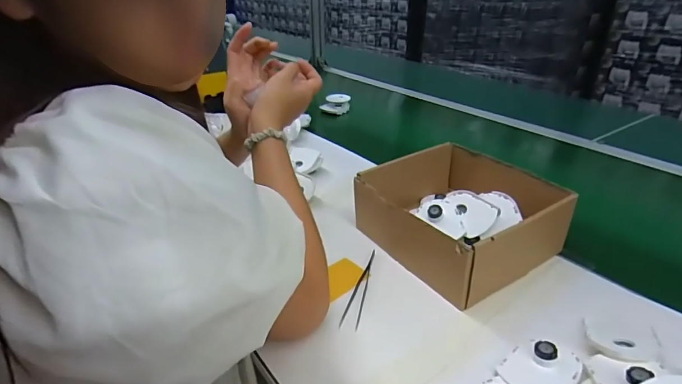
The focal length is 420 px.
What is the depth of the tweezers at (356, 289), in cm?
49.8
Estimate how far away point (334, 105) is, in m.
1.06
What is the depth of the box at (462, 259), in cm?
55.6
